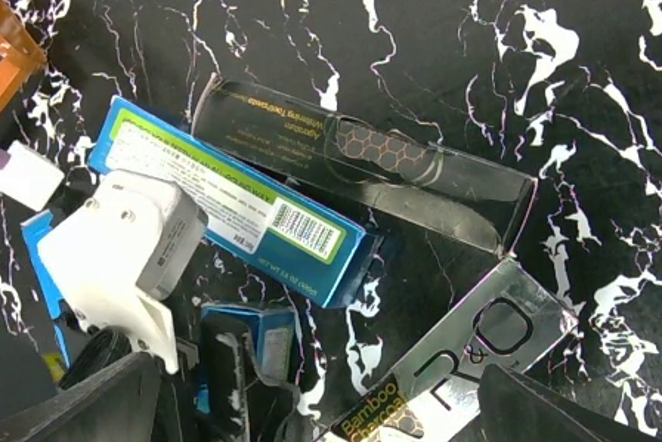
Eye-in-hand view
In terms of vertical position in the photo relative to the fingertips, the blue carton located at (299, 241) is further up.
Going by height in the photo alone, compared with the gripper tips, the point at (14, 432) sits lower.
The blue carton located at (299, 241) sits 177 mm from the gripper's fingertips.
